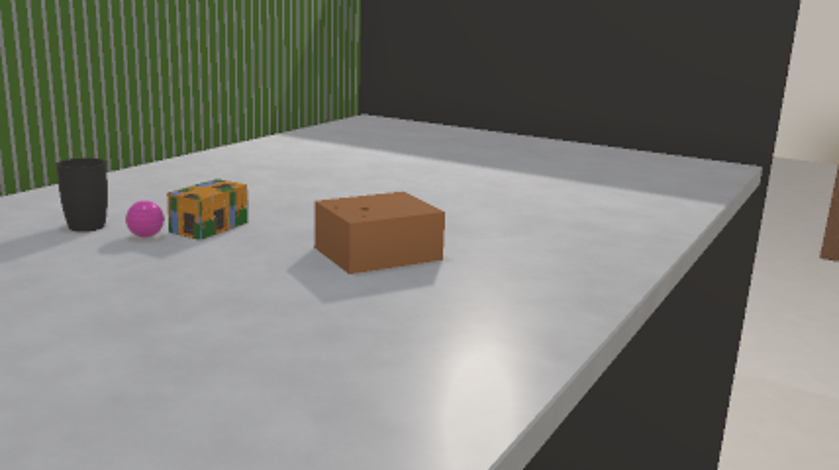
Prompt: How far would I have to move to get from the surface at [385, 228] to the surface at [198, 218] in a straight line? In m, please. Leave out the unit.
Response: 0.209

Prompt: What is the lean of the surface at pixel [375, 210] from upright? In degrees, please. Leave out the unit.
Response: 89

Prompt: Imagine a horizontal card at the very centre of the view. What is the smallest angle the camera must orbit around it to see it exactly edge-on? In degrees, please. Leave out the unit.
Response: 18

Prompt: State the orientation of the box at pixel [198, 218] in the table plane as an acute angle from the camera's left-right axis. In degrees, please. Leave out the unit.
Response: 62

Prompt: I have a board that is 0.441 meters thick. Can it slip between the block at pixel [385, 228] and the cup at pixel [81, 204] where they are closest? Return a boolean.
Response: false

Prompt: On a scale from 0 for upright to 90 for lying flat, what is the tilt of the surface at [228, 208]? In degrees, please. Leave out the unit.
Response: 0

